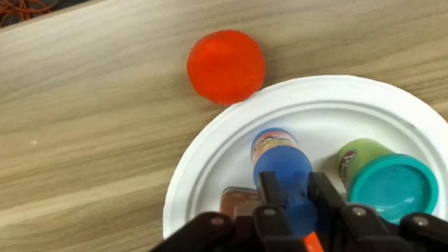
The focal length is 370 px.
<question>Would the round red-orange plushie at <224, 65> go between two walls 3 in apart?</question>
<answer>yes</answer>
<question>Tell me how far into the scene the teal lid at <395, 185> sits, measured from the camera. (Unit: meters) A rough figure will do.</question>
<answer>0.21 m</answer>
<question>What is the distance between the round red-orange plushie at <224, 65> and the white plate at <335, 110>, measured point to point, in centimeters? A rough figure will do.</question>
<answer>9 cm</answer>
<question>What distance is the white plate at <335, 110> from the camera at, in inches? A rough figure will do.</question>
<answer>10 in</answer>
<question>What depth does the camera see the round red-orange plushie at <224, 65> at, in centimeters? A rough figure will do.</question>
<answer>20 cm</answer>
